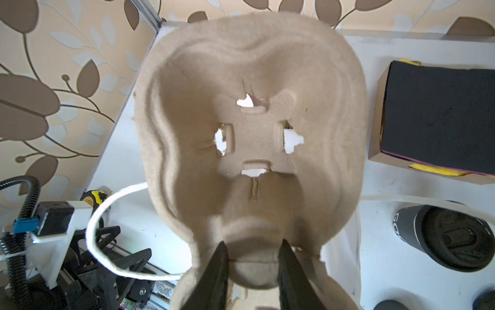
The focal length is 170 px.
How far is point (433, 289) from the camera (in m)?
0.320
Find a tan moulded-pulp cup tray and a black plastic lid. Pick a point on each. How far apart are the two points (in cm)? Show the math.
Tan moulded-pulp cup tray: pixel (254, 67), depth ≈ 8.1 cm
Black plastic lid: pixel (441, 238), depth ≈ 23.9 cm
Offset in the image plane ≈ 29.9 cm
Depth offset = 23.9 - 8.1 = 15.8 cm
Distance = √(offset in the image plane² + depth offset²) = √(29.9² + 15.8²) = 33.8 cm
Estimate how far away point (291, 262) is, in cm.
7.6
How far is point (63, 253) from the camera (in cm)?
21.7
